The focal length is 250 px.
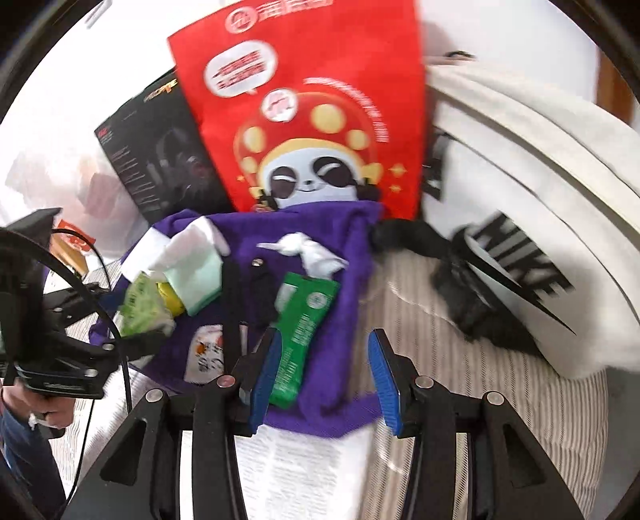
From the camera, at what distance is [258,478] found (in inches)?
5.67

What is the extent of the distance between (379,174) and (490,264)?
0.436ft

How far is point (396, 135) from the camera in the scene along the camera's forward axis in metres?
0.186

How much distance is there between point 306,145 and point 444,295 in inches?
7.54

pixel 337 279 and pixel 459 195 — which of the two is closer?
pixel 459 195

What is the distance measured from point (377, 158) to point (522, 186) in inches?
5.16

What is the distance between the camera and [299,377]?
18.8cm

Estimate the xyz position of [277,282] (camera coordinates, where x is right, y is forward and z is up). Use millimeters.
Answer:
(-49, 253, -11)

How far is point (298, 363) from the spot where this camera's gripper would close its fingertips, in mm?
80

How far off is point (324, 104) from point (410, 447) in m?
0.288

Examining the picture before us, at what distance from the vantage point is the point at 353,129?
0.626 feet

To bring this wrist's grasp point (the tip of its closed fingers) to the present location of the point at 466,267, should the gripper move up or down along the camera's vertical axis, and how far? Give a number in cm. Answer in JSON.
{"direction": "up", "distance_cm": 4.0}

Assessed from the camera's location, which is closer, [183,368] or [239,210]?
[183,368]

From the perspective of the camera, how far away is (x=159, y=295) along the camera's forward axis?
0.170 metres

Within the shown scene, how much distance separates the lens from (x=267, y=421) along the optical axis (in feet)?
0.483

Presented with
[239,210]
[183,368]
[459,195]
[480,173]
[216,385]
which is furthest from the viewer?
[239,210]

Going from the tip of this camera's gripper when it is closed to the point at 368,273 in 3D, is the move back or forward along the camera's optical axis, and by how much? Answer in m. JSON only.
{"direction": "forward", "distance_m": 0.092}

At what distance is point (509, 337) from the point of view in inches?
6.58

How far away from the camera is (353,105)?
17.3 cm

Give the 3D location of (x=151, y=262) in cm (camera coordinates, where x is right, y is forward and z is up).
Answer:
(-19.1, 22.3, 1.0)

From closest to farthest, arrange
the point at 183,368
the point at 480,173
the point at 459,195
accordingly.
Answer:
the point at 480,173, the point at 459,195, the point at 183,368

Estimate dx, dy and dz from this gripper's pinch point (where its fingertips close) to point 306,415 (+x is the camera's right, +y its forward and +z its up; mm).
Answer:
(-13, 15, -59)

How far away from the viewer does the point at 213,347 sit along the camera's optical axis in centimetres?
20.9

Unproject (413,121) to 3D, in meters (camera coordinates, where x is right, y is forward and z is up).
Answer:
(0.075, 0.172, 0.128)

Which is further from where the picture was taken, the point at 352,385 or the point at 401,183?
the point at 401,183

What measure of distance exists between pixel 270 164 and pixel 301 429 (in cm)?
24.2

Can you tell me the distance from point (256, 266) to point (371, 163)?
0.542 ft
